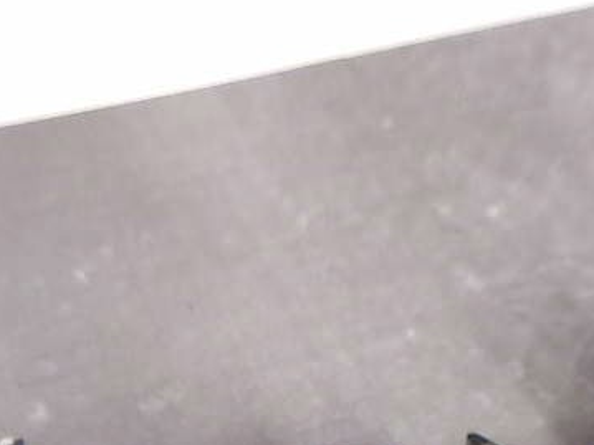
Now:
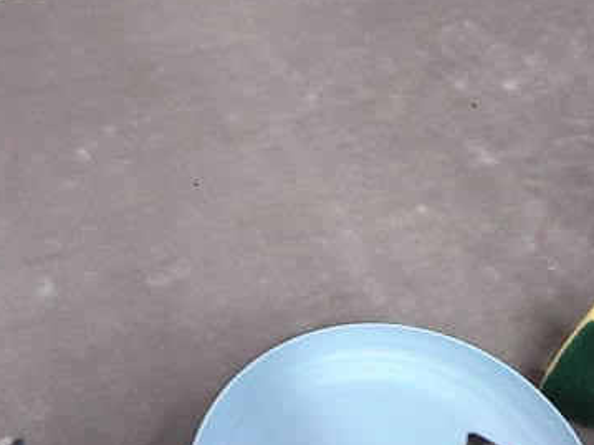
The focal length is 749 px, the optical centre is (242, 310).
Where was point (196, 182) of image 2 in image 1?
[190, 305]
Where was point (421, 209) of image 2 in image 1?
[410, 333]
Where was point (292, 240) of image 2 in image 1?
[284, 364]
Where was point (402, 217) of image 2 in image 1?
[393, 341]
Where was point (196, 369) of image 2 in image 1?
out of view
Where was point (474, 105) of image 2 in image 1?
[459, 230]
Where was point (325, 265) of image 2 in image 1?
[317, 390]
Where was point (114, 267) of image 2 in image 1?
[108, 391]
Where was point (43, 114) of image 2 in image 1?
[43, 237]
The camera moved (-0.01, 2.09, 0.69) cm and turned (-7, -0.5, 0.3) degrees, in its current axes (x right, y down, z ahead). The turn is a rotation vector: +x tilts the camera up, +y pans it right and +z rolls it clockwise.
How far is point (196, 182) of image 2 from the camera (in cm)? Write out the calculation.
Same point in image 1: (190, 305)
Lens distortion: small
Without the rotation = (190, 305) rotated by (7, 0.5, -0.3) degrees = (196, 213)
Parallax in y = 213 − 182 = 31 px
Pixels from centre = 213 − 310 = -97 px
Depth = (focal length × move down − pixels from centre × move ahead) / parallax = (749 × 2.09 − (-97) × 0.69) / 31 = (1565.41 − (-66.93)) / 31 = 1632.34 / 31 = 52.7 cm
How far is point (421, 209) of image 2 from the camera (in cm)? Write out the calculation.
Same point in image 1: (410, 333)
Lens distortion: small
Without the rotation = (410, 333) rotated by (7, 0.5, -0.3) degrees = (417, 240)
Parallax in y = 240 − 209 = 31 px
Pixels from centre = 240 − 310 = -70 px
Depth = (focal length × move down − pixels from centre × move ahead) / parallax = (749 × 2.09 − (-70) × 0.69) / 31 = (1565.41 − (-48.3)) / 31 = 1613.71 / 31 = 52.1 cm
